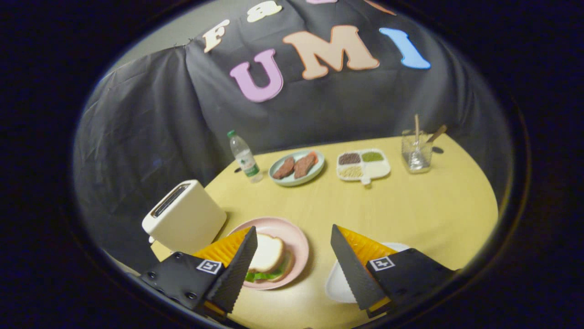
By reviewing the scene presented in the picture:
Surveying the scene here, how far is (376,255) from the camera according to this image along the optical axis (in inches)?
3.11

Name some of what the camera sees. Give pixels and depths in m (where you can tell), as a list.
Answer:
- water bottle (245, 158)
- yellow table (410, 205): 0.257 m
- white tray (339, 284)
- white toaster (185, 217): 0.269 m
- pink plate (296, 240): 0.273 m

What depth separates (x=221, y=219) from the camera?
37.7 cm

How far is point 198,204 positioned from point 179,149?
0.652 m

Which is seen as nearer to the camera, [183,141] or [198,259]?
[198,259]

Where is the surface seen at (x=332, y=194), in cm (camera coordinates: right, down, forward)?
(9.7, 7.4, 38.1)

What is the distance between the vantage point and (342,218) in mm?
305

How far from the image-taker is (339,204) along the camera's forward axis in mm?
344

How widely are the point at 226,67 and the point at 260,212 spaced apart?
859mm

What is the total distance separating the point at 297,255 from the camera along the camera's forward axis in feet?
0.793

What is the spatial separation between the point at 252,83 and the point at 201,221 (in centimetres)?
71.8

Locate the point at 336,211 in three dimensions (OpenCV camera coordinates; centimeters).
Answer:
(9.5, 10.9, 32.9)

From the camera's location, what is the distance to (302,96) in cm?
59.9

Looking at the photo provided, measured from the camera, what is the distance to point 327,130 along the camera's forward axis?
2.219 ft

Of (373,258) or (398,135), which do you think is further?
(398,135)

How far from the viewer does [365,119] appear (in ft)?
1.894

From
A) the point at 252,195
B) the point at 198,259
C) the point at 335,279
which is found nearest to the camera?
the point at 198,259

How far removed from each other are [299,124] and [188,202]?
603 millimetres
